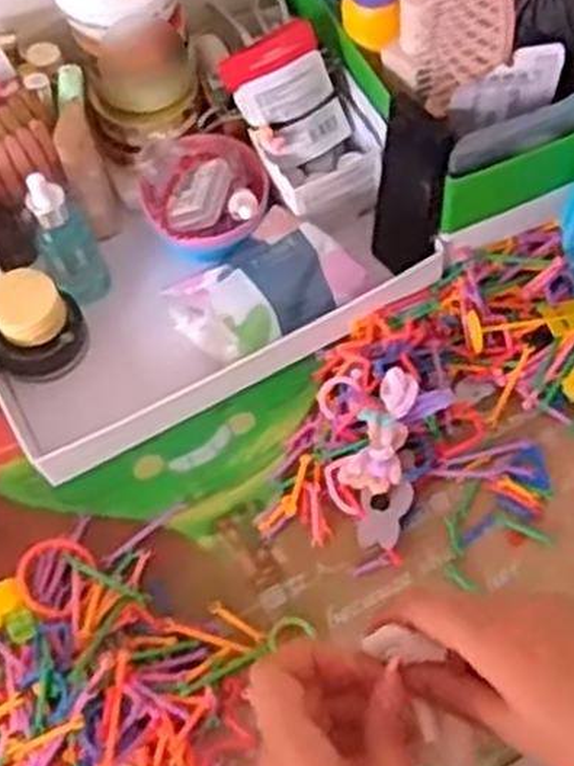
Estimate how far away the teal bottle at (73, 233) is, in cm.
68.4
